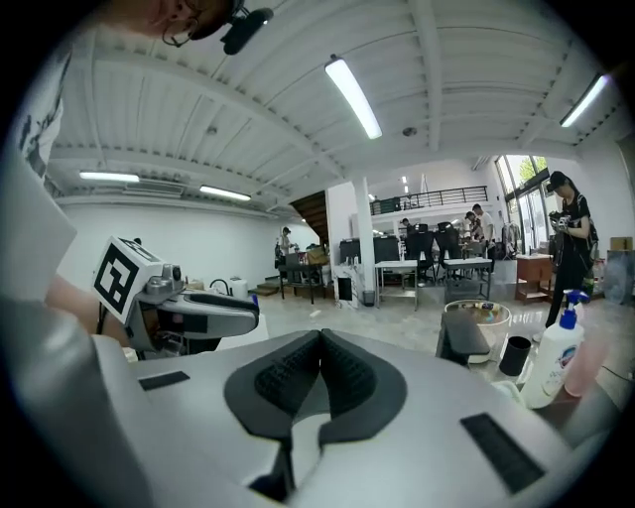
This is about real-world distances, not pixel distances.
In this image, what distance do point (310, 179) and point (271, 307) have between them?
11.037ft

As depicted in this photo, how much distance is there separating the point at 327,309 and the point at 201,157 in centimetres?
391.2

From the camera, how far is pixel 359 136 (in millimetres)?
2199

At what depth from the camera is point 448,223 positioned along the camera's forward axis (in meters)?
2.30

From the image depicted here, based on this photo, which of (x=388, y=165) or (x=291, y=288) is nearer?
(x=388, y=165)

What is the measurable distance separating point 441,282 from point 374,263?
1.52m

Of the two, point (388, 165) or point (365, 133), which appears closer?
point (365, 133)

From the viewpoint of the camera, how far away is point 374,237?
3.21 meters

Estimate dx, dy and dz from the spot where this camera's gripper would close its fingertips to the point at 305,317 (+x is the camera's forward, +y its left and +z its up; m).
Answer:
(2.615, 0.288, -1.129)

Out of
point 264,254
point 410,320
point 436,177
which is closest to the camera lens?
point 410,320

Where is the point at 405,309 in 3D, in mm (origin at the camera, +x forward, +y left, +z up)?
(2489, -1570, -1009)

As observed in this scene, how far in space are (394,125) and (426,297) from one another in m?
3.23

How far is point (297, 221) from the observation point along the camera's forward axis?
5.97m

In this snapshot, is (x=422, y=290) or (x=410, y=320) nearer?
(x=410, y=320)

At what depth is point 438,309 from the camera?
2206mm

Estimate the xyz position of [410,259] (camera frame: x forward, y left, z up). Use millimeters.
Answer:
(2780, -1812, -95)

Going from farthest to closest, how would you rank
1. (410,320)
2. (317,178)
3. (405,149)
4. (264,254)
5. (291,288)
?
(264,254) → (291,288) → (317,178) → (405,149) → (410,320)

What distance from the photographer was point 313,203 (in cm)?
448.7

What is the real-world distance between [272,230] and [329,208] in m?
2.82

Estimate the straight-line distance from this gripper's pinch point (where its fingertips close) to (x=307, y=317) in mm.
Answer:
2832

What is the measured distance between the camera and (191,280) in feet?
10.78

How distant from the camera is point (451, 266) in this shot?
2058 millimetres

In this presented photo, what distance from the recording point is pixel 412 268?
2.35 meters

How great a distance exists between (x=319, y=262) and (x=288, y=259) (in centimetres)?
103.1

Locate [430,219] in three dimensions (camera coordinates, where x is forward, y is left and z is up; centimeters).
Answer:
(712.7, -604.2, 193.6)

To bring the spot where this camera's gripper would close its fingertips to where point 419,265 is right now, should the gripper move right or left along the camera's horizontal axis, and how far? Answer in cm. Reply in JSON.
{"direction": "right", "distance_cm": 190.4}

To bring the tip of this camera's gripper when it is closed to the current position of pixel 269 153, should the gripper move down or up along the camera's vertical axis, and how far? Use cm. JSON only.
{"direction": "up", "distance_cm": 198.1}
